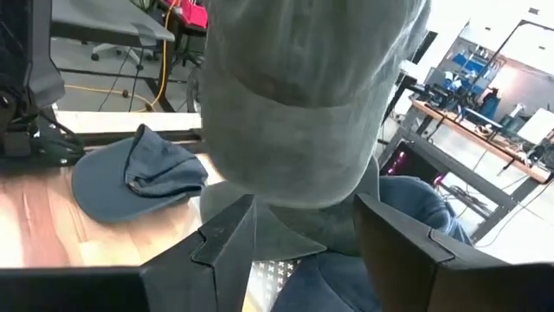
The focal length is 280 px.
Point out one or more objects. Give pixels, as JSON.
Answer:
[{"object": "hanging hat", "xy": [303, 96]}]

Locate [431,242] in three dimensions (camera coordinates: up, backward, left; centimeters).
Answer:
(-2.1, -6.6, -3.5)

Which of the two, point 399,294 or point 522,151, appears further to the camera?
point 522,151

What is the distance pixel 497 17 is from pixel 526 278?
168.85 inches

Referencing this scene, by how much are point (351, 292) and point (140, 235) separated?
342 mm

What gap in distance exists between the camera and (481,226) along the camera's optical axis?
2534mm

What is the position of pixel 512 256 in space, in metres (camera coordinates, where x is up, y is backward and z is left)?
(-0.914, -2.521, -2.089)

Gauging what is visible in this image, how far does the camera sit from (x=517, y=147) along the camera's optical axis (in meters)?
2.375

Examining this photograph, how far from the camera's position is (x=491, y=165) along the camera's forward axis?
2.670 meters

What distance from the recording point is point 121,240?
41.5 cm

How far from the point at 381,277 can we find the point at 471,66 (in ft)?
13.112

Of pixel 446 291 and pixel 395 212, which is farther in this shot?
pixel 395 212

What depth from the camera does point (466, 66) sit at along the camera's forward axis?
3.284m

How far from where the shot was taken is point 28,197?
41.2 cm

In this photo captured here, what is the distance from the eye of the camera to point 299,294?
24.7 centimetres

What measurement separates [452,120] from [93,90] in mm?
3124

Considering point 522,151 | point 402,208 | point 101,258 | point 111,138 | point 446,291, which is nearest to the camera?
point 446,291

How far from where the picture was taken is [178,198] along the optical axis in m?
0.476
